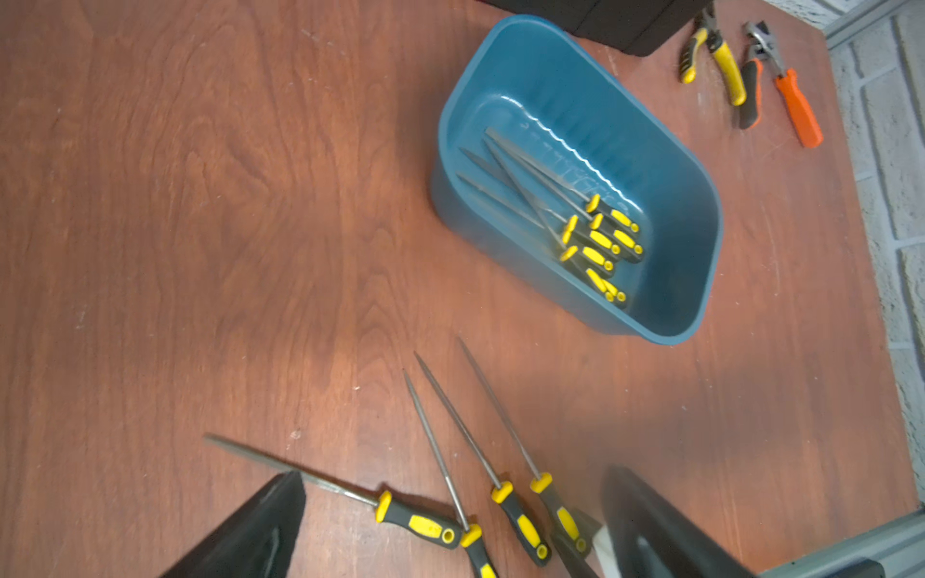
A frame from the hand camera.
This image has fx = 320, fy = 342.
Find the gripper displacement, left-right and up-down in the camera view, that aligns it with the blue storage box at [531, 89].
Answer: In the wrist camera view, aligning the jaws with the blue storage box takes a move of 6.7 cm right and 11.0 cm up.
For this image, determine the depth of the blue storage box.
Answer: Relative to the camera, the blue storage box sits at a depth of 28.7 cm.
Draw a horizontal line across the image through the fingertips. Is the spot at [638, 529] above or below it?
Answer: The spot at [638, 529] appears below the fingertips in the image.
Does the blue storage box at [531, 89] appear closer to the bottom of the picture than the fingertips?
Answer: No.
